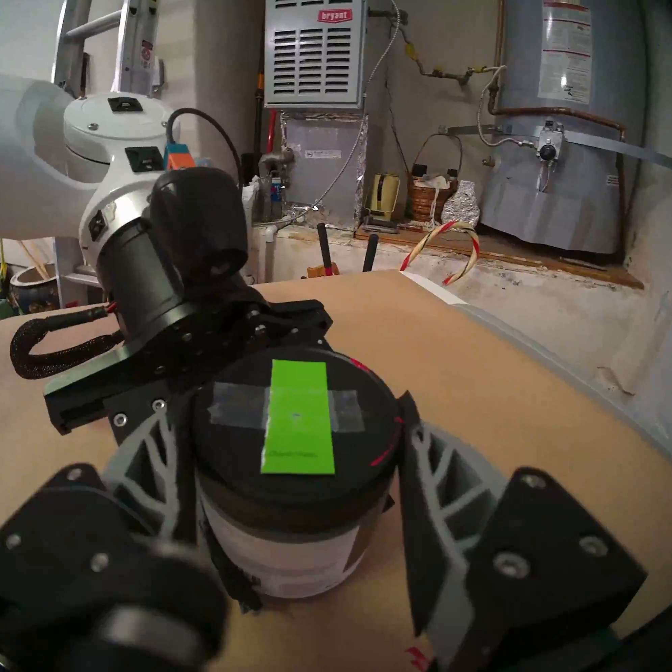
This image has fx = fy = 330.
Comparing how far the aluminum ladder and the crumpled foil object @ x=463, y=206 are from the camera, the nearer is the aluminum ladder.
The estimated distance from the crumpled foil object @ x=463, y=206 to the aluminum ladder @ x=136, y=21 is 138.7 cm.
